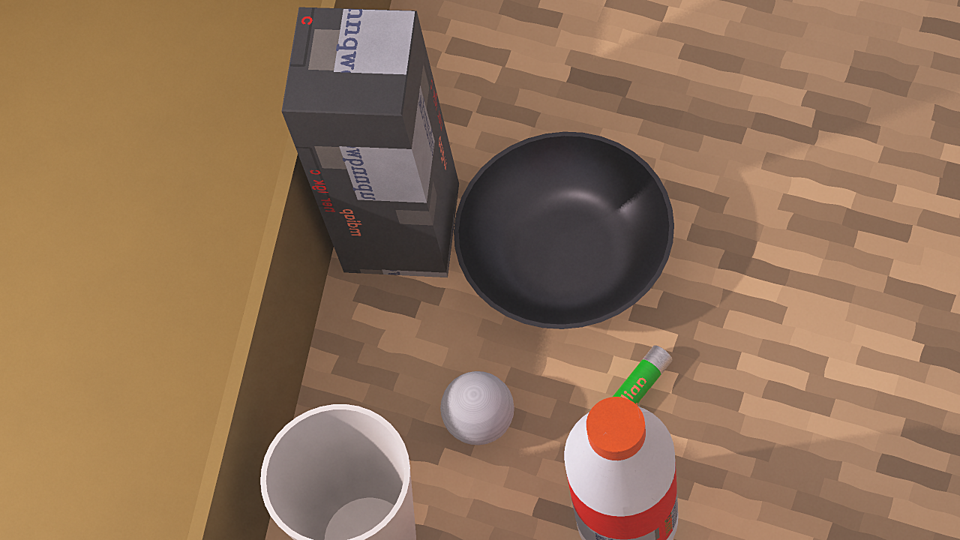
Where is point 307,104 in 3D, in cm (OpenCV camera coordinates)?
(-9.1, -8.7, 107.4)

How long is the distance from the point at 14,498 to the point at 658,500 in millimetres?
395

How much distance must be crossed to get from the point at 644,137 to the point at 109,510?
0.399 m

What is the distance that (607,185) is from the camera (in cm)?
124.7

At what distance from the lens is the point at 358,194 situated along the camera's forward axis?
1.154 m

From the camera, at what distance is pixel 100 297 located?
1.261m

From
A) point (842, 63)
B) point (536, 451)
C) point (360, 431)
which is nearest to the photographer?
point (360, 431)

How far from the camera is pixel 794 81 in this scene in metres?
1.278

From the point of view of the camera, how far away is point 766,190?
1.247 m

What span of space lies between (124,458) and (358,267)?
18.2cm

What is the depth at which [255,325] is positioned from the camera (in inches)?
43.75

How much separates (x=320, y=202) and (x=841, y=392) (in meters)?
0.322

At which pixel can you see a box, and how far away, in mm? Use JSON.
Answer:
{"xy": [373, 139], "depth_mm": 1093}

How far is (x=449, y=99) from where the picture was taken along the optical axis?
1.299 metres

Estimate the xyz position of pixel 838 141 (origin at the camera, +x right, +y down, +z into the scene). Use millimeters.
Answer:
(222, -80, 1257)

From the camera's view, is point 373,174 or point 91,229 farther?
point 91,229

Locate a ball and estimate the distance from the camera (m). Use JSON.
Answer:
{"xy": [477, 408], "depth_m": 1.161}

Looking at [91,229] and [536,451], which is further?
[91,229]

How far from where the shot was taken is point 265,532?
1.184 meters
